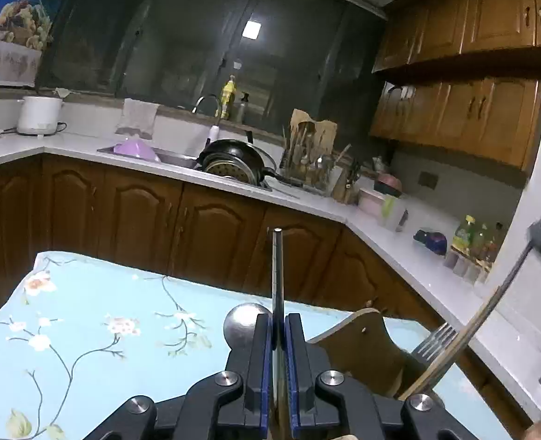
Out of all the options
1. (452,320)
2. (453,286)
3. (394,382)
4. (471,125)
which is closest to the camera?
(394,382)

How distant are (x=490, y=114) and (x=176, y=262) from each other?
1438mm

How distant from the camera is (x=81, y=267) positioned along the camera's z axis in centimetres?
39.3

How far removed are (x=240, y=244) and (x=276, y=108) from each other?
96.7cm

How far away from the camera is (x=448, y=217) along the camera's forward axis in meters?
1.295

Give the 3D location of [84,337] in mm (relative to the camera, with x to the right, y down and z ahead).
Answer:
(-227, 135, 273)

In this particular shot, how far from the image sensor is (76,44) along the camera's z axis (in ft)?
4.442

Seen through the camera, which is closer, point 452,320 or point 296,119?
point 452,320

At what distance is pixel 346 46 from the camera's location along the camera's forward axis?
167.0cm

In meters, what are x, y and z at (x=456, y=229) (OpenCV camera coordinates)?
(0.923, 0.023, 1.222)

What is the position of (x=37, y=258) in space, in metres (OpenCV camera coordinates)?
(-0.415, 0.054, 0.385)

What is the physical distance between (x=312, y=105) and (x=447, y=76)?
2.897ft

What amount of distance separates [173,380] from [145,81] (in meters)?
1.802

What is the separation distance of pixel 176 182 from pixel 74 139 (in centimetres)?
73.3

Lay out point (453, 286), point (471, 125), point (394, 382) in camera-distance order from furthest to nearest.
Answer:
point (471, 125) > point (453, 286) > point (394, 382)

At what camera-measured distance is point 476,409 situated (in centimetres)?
31.2

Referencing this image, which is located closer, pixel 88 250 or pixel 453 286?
pixel 453 286

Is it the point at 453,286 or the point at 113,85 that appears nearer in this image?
the point at 453,286

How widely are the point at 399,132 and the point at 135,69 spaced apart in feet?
5.401

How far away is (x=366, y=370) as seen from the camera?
18.9cm

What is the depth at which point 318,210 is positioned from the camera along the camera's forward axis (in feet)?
4.008

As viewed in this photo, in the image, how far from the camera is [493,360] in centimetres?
39.6

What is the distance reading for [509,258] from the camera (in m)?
0.694
